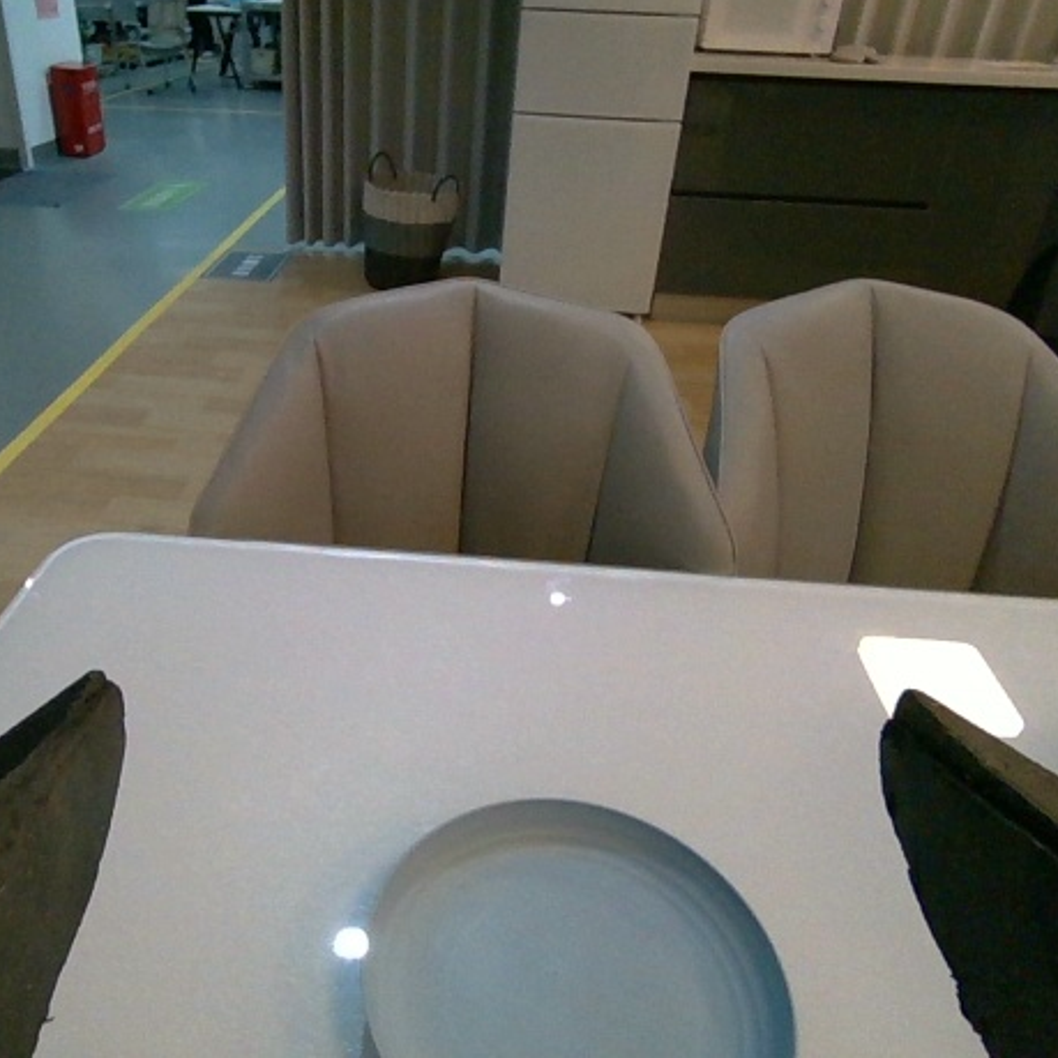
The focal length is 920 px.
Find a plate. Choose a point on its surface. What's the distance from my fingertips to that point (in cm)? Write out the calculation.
Where the fingertips would meet: pixel (494, 711), depth ≈ 10.2 cm
Plate: pixel (577, 930), depth ≈ 46.1 cm
Ahead = object depth − fingertip depth = 46.1 − 10.2 = 35.9 cm
Right of the fingertips ≈ 7.4 cm
Down from the fingertips ≈ 18.6 cm
Total distance = √(ahead² + right² + down²) = √(35.9² + 7.4² + 18.6²) = 41.1 cm
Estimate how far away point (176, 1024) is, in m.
0.41
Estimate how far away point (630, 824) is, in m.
0.51
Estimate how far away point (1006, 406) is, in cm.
89.1
